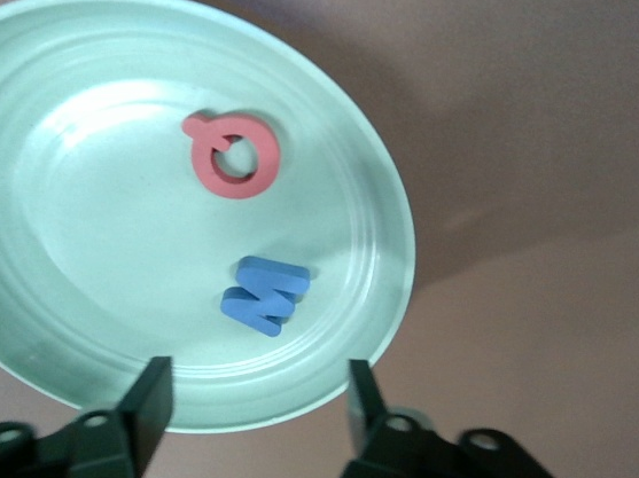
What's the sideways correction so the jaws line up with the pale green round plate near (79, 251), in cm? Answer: Left by 8.4 centimeters.
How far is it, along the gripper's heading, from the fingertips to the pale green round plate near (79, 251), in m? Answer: About 0.040 meters.
